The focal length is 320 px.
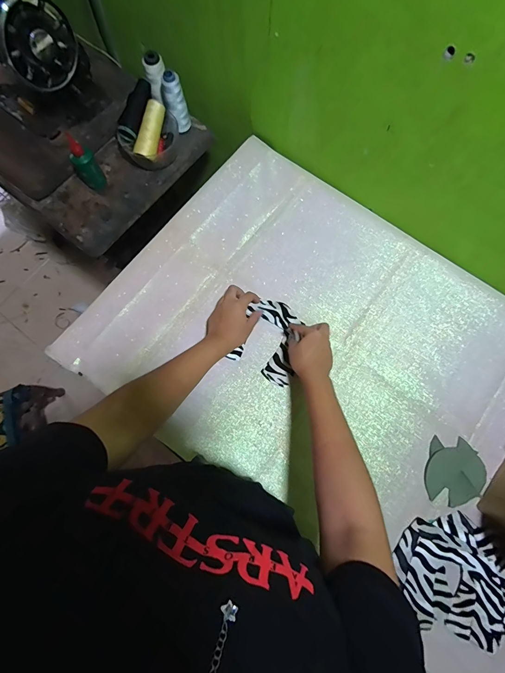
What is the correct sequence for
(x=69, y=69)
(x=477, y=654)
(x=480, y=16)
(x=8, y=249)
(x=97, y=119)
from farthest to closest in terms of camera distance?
(x=8, y=249), (x=97, y=119), (x=69, y=69), (x=477, y=654), (x=480, y=16)

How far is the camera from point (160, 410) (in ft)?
1.360

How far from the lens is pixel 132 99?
64.7cm

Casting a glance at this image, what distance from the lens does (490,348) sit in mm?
591

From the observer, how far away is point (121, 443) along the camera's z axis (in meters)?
0.366

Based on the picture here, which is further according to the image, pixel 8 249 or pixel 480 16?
pixel 8 249

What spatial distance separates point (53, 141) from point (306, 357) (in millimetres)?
719

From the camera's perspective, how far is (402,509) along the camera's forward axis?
1.712ft

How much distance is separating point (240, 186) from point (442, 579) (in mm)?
770

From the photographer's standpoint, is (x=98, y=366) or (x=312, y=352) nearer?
(x=312, y=352)

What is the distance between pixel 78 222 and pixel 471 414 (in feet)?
2.747

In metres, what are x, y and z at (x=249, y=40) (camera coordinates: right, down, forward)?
(-0.005, -0.496, 0.541)

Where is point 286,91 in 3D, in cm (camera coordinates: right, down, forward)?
(6.0, -43.3, 57.2)

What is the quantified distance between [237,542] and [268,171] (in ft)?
2.196

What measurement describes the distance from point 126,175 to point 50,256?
0.994 meters

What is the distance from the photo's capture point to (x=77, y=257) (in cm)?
146.8

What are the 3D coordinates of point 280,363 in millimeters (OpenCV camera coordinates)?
(51, 49, 587)

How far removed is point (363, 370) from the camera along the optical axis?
586mm

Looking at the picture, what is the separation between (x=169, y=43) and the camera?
66.9 cm

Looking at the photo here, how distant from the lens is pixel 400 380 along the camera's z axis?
1.907 ft

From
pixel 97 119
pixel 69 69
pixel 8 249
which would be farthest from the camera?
pixel 8 249

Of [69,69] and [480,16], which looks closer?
[480,16]

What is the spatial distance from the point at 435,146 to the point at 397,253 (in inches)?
7.83
